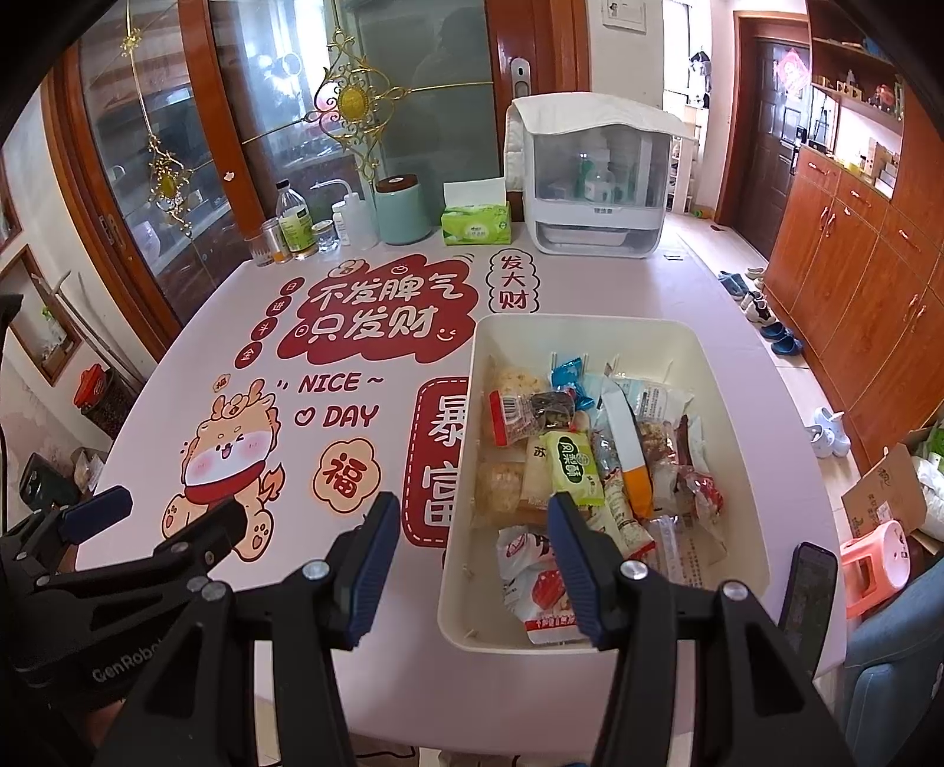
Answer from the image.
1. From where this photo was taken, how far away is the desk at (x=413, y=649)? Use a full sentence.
From where the picture was taken, the desk at (x=413, y=649) is about 25.5 centimeters away.
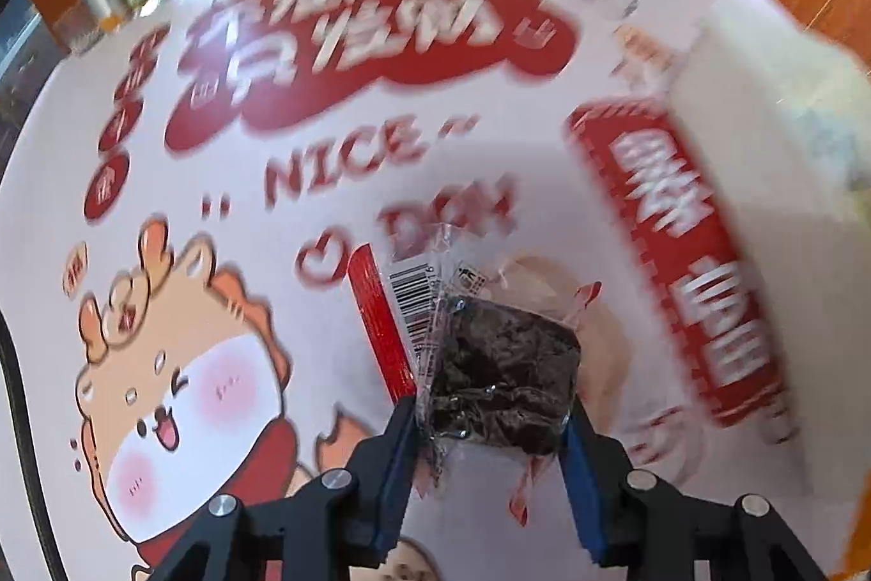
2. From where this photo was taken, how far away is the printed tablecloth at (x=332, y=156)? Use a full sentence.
From where the picture was taken, the printed tablecloth at (x=332, y=156) is about 18.5 centimeters away.
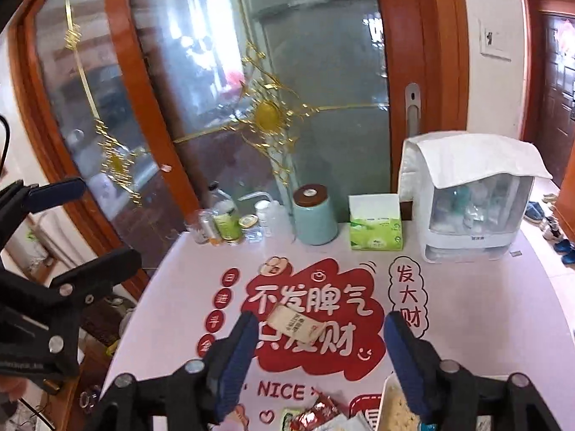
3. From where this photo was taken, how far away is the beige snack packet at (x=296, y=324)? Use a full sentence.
From where the picture was taken, the beige snack packet at (x=296, y=324) is about 51.5 centimeters away.
